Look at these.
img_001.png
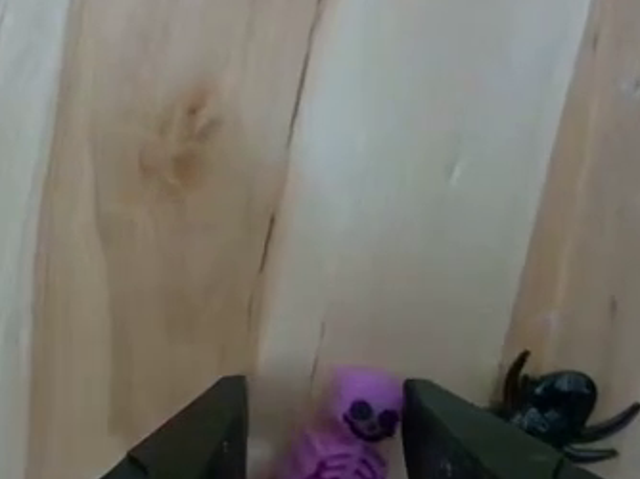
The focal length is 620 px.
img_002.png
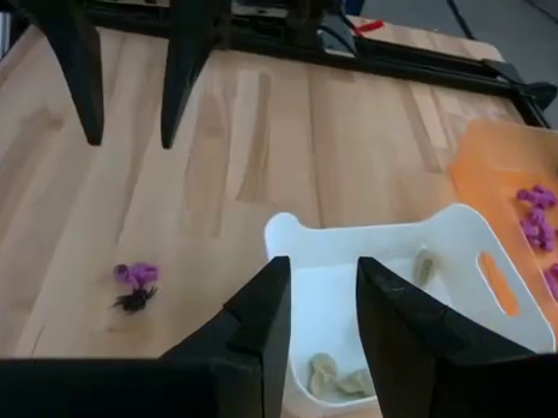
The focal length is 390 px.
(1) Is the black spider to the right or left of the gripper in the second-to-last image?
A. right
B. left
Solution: A
